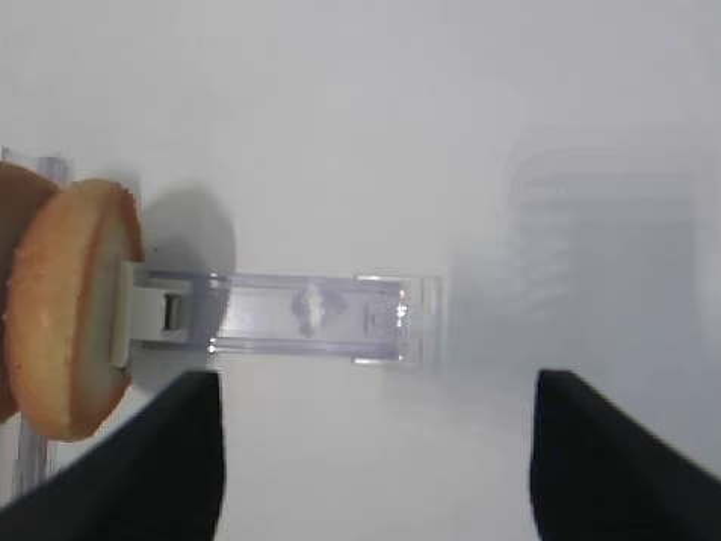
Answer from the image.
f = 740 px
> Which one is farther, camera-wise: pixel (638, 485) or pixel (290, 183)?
Pixel (290, 183).
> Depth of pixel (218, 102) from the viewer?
Approximately 32.6 cm.
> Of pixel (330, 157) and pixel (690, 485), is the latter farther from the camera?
No.
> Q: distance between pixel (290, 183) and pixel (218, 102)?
Approximately 4.8 cm.
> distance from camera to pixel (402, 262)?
Approximately 31.7 cm.
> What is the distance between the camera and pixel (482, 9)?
Approximately 31.7 cm.
